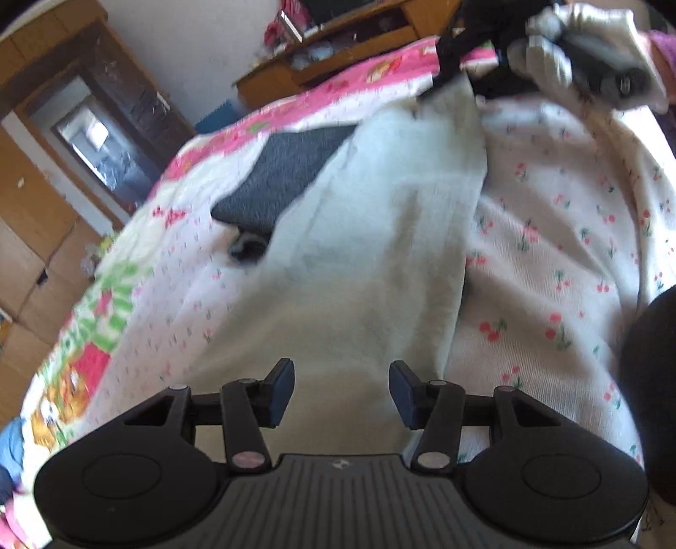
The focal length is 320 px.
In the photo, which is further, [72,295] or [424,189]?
[72,295]

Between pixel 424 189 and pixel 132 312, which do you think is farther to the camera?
pixel 132 312

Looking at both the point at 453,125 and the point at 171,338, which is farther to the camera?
the point at 171,338

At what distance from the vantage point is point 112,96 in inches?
72.90

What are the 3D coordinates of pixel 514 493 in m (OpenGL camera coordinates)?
(0.034, -0.039, -0.045)

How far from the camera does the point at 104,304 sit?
0.594 meters

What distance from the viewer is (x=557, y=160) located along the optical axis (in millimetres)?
187

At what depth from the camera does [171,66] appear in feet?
5.549

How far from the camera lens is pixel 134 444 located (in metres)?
0.056

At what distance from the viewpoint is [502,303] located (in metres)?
0.151

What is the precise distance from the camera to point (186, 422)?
2.95 inches

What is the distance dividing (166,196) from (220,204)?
587mm

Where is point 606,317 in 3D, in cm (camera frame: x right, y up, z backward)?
(14.4, -1.4, -12.4)

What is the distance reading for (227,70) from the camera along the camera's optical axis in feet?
5.505

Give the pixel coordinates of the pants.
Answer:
[380, 253]

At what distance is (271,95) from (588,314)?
1.669 metres

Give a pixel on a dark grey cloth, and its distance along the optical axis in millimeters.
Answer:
[287, 178], 334 millimeters

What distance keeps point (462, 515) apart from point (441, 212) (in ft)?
0.601

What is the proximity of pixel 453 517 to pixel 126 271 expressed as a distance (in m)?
0.686

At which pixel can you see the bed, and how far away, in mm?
(570,236), 155 mm
